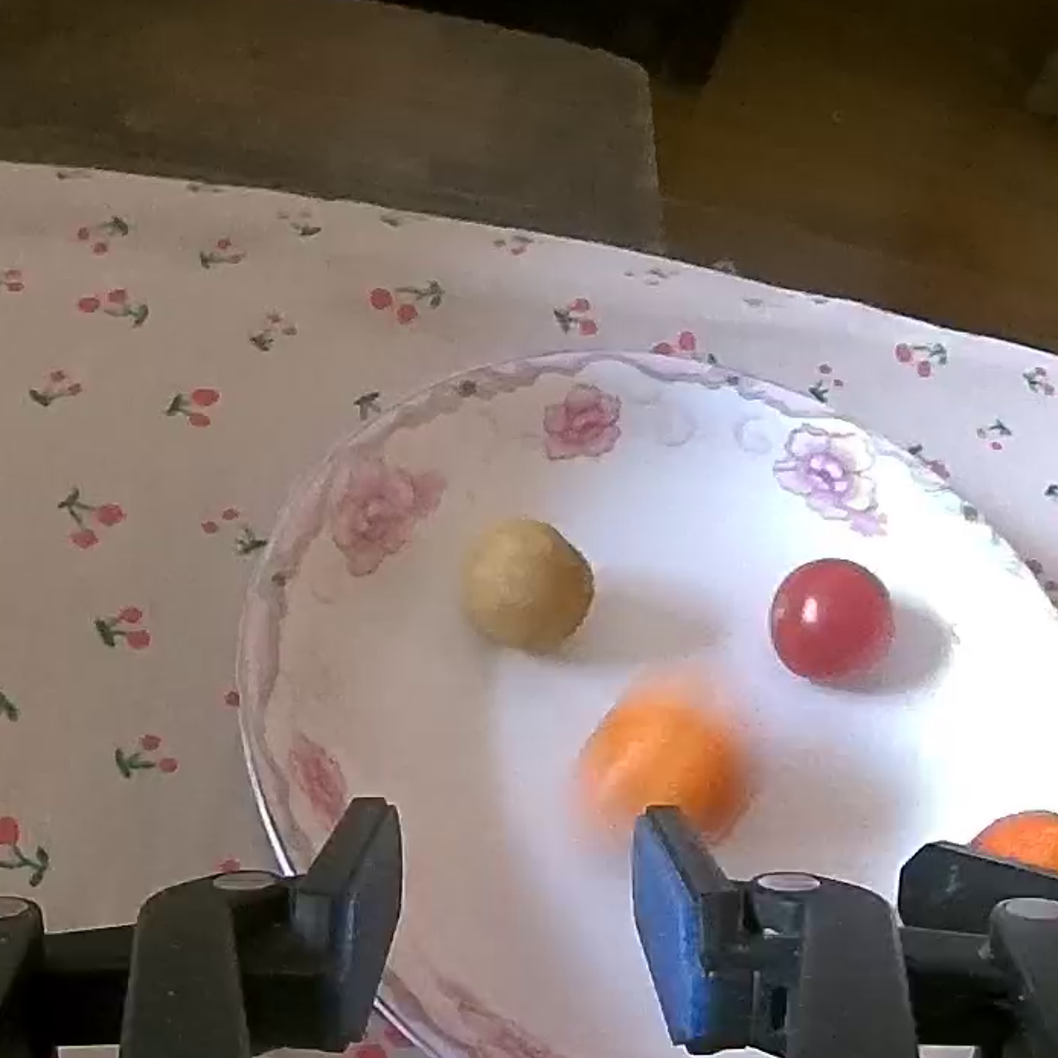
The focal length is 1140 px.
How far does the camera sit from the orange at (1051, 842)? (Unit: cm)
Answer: Approximately 17.5 cm.
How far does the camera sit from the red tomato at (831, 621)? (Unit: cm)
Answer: Approximately 24.7 cm.
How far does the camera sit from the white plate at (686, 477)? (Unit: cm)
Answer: Approximately 27.9 cm.
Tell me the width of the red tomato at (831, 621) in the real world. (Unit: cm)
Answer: Best guess: 2.8 cm.
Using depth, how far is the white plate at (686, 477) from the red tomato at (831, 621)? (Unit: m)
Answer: They're about 0.054 m apart.
